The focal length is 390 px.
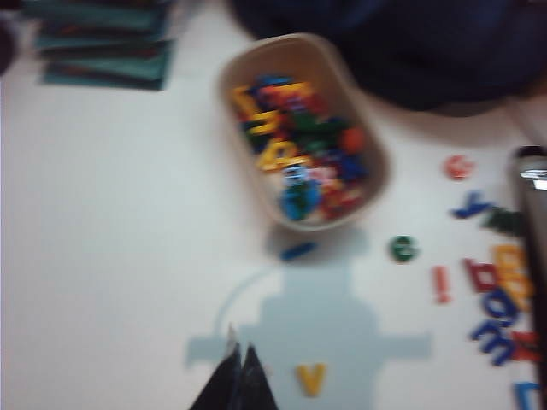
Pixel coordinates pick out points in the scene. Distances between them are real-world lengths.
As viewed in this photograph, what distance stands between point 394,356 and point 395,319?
0.098 feet

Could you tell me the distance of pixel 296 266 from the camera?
34.9cm

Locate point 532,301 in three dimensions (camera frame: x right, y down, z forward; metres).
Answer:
(0.224, 0.086, 0.343)

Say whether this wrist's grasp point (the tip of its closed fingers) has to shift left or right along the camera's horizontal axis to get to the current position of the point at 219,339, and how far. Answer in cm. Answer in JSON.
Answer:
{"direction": "left", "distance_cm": 4.1}

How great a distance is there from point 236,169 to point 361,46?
6.28 inches

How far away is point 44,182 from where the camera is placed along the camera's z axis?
36.8 cm

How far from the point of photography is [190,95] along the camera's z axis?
40.0 centimetres

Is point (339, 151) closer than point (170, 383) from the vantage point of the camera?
No

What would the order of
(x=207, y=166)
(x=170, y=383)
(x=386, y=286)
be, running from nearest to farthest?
1. (x=170, y=383)
2. (x=386, y=286)
3. (x=207, y=166)

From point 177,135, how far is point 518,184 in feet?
1.088

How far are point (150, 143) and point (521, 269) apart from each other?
1.198 feet

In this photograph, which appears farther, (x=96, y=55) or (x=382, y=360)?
(x=96, y=55)

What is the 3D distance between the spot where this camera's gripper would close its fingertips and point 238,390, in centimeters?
1.6

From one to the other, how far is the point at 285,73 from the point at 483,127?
0.682 feet

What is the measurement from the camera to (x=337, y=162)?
362 mm

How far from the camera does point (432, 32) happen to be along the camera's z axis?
0.320m

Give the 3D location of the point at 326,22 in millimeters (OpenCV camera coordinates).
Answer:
(43, -166, 357)

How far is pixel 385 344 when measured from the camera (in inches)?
13.04

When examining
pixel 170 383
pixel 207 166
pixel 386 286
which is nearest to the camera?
pixel 170 383

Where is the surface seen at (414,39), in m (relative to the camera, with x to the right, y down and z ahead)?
(0.113, -0.136, 0.325)

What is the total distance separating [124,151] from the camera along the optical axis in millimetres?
379

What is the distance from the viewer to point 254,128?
366 millimetres

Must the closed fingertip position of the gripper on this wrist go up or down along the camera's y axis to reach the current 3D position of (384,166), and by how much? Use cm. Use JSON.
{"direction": "up", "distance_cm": 6.9}

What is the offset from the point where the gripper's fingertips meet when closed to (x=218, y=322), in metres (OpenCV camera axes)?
(-0.043, 0.065, 0.238)

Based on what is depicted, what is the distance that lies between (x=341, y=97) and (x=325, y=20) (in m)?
0.071

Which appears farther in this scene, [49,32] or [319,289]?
[49,32]

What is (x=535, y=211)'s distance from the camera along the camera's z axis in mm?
357
